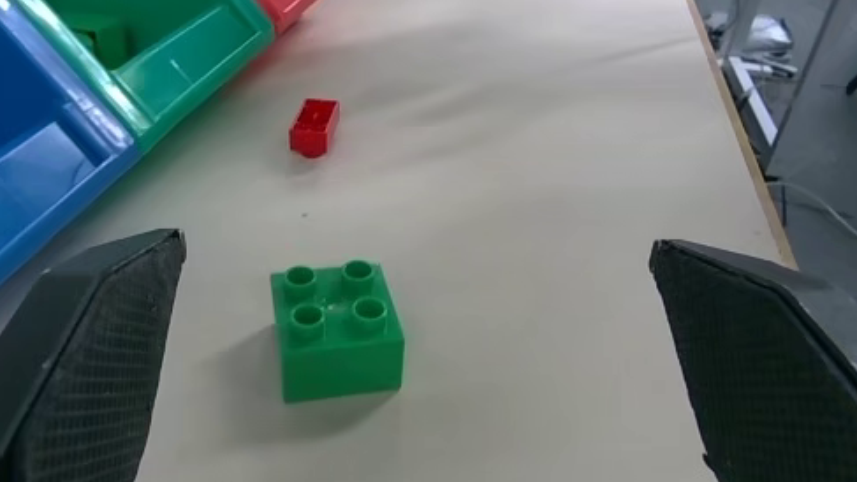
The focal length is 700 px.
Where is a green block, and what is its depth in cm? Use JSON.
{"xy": [336, 329], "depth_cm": 18.0}
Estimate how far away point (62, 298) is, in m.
0.071
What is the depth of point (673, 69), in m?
0.360
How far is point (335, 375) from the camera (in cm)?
18.0
